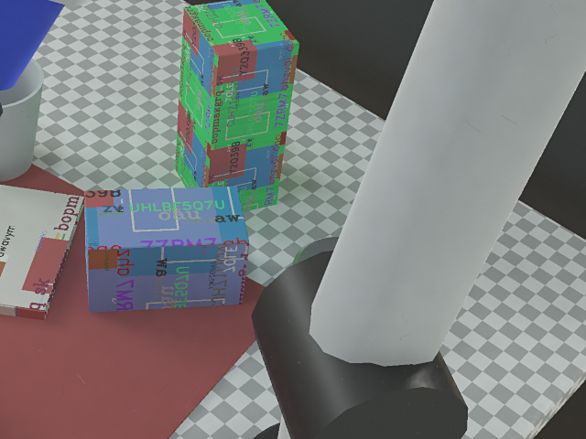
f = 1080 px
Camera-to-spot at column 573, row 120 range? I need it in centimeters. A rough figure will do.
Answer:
101
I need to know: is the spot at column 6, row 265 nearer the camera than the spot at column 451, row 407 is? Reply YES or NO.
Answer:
NO
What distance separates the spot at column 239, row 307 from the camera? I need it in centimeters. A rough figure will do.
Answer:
89
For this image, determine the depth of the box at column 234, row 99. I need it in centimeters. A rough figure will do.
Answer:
89
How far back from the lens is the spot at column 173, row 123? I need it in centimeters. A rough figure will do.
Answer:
107
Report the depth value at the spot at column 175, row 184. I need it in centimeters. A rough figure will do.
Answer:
100
